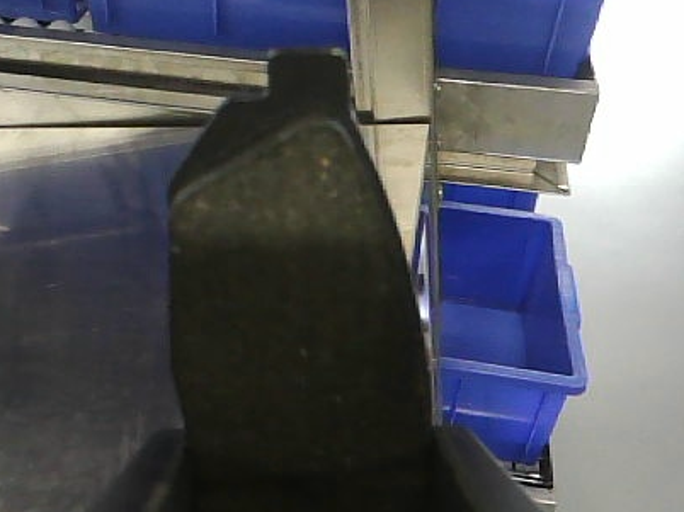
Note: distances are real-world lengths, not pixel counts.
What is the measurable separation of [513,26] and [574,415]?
1071 mm

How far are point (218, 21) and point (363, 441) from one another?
695 millimetres

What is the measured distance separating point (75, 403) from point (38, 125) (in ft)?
1.176

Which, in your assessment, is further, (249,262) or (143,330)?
(143,330)

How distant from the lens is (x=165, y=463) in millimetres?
105

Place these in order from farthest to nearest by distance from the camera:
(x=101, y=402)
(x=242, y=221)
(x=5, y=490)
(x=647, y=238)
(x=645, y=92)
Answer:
(x=645, y=92) → (x=647, y=238) → (x=101, y=402) → (x=5, y=490) → (x=242, y=221)

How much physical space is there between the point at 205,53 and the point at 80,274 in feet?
0.878

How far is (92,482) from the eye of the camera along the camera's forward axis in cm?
41.1

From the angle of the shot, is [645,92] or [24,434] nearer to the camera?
[24,434]

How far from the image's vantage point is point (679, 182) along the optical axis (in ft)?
6.855

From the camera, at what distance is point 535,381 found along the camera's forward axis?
1.149m

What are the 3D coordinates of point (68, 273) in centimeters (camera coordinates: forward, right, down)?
(55.2, -18.1, 1.1)

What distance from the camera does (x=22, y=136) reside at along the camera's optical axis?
0.714 metres

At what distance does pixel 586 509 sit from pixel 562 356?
349mm

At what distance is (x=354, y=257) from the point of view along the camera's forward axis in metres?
0.104

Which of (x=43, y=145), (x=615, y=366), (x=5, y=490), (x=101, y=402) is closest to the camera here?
(x=5, y=490)

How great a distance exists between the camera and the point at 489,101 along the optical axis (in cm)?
72.7

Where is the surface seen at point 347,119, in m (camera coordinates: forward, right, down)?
(0.101, 0.001, -0.016)

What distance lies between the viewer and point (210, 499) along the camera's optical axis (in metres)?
0.110

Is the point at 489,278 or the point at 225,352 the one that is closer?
the point at 225,352

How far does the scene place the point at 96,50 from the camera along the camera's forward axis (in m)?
0.735

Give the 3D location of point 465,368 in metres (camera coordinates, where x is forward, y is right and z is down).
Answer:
(1.154, 0.168, 0.154)
